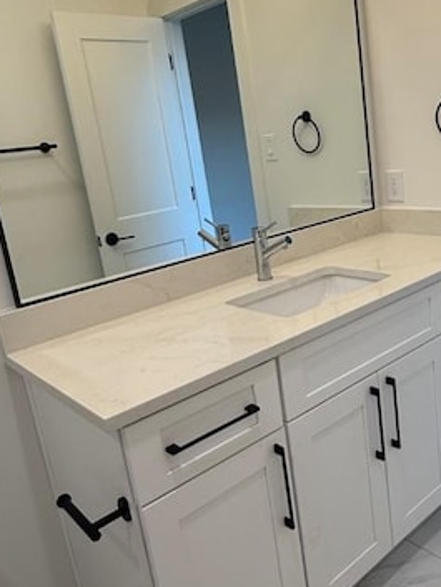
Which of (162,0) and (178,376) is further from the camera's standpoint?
(162,0)

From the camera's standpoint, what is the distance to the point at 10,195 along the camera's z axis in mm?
1471

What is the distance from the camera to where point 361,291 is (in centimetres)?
153

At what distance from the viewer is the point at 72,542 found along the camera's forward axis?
1.61 m

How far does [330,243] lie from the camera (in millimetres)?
2076

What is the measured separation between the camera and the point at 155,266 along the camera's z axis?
1.70 m

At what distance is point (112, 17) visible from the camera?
5.21 ft

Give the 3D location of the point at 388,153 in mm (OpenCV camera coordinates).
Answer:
(651, -537, 2130)

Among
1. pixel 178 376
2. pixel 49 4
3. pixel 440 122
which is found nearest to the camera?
pixel 178 376

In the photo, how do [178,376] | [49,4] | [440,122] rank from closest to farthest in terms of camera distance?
[178,376] → [49,4] → [440,122]

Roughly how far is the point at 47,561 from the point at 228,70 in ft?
4.88

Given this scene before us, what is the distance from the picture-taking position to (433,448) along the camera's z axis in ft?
5.61

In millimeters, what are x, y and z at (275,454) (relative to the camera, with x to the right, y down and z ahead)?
(135, 358, 1326)

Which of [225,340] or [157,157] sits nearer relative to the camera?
[225,340]

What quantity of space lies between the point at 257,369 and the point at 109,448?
1.08 ft

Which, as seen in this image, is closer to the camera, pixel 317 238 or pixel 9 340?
pixel 9 340

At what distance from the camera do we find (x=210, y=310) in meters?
1.60

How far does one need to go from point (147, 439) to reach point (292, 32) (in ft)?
4.84

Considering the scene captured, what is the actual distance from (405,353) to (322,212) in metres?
0.70

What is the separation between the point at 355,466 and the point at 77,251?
91 centimetres

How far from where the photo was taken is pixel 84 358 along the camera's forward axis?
4.58 ft

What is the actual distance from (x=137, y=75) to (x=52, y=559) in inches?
51.8

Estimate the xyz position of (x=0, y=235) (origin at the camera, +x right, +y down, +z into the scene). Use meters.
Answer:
(-0.49, -0.14, 1.46)
